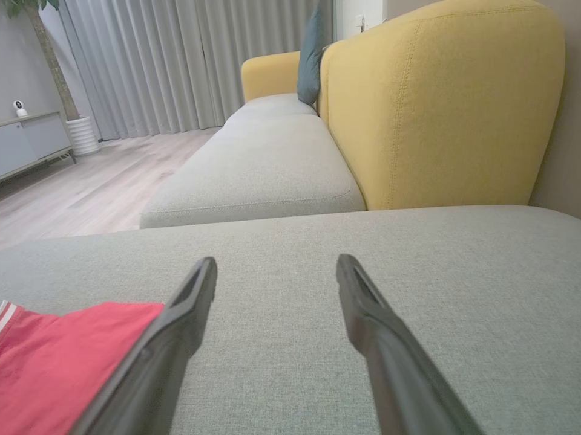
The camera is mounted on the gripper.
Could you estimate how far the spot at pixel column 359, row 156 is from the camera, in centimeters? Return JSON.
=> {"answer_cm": 78.6}
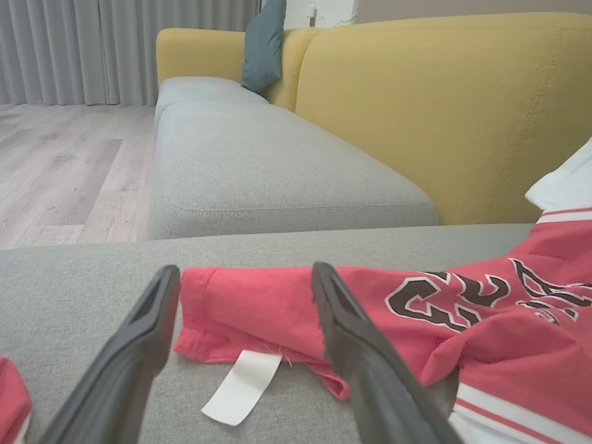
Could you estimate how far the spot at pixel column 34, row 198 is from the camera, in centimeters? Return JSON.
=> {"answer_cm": 120.7}
